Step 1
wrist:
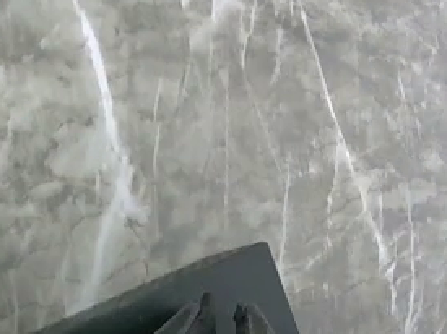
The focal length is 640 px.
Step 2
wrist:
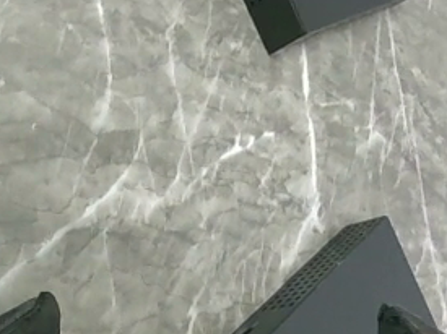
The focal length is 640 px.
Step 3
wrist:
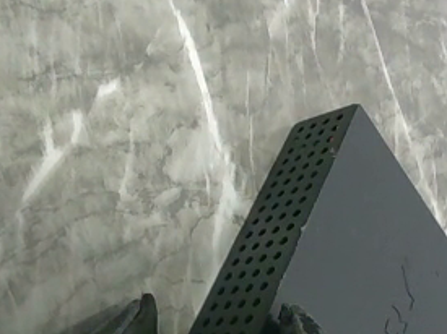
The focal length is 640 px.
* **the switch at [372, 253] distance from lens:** 0.19 meters
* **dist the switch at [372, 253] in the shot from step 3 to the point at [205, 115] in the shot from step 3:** 0.06 meters
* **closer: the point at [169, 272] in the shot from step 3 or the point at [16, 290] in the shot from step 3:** the point at [16, 290] in the shot from step 3
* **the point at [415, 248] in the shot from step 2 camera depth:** 0.37 meters
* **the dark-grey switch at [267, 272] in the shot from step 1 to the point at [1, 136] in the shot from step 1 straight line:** 0.08 meters
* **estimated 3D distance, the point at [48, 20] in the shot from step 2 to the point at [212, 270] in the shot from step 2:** 0.11 meters
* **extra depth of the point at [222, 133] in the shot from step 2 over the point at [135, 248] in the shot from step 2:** 0.05 meters
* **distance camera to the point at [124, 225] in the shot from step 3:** 0.15 meters
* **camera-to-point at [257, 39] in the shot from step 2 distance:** 0.32 meters
